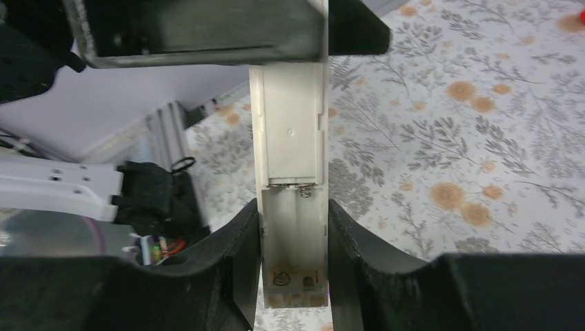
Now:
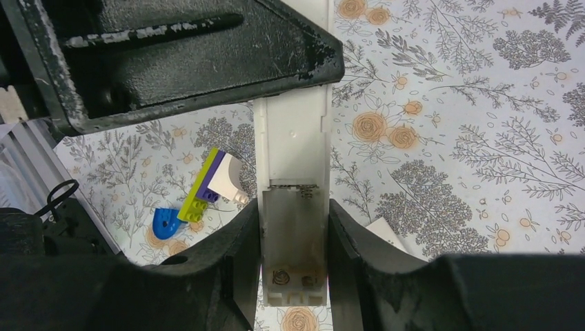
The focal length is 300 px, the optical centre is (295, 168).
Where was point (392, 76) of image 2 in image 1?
[480, 159]
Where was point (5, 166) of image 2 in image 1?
[148, 132]
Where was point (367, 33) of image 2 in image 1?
[467, 116]
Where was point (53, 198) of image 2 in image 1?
[173, 168]
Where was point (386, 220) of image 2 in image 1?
hidden
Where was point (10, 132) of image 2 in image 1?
[159, 109]
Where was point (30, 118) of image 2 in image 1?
moved
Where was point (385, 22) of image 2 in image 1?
[487, 111]
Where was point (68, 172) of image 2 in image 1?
[190, 152]
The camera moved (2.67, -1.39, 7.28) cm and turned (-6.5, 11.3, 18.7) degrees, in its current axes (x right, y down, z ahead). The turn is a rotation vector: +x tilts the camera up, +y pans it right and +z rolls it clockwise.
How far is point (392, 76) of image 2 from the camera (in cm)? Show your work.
Match in image 1: (480, 159)
Lens distortion: small
Corrected for the turn = (480, 159) rotated by (6.5, -11.3, -18.7) degrees = (393, 82)
Shift in y = 82 - 76 = 6 px, too small to triangulate
Estimated depth ~ 37.0 cm
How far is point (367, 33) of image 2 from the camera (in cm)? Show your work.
Match in image 1: (467, 116)
Lens distortion: small
Corrected for the turn = (467, 116) rotated by (6.5, -11.3, -18.7) degrees = (372, 45)
Shift in y = 45 - 33 = 12 px
Pixels from centre = 45 - 168 = -123 px
Depth = (focal length * move down - pixels from centre * move ahead) / shift = (300 * (-1.39) - (-123) * 7.28) / 12 = (-417 - (-895.44)) / 12 = 478.44 / 12 = 39.9 cm
